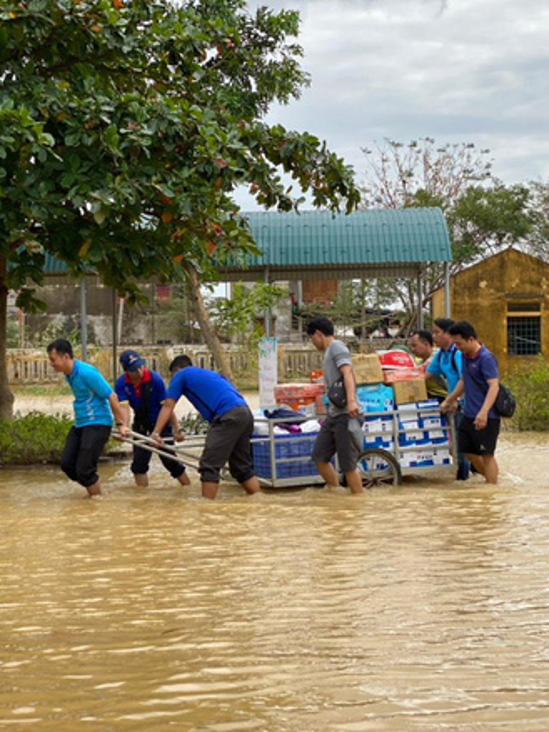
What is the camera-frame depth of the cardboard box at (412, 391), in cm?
1277.3
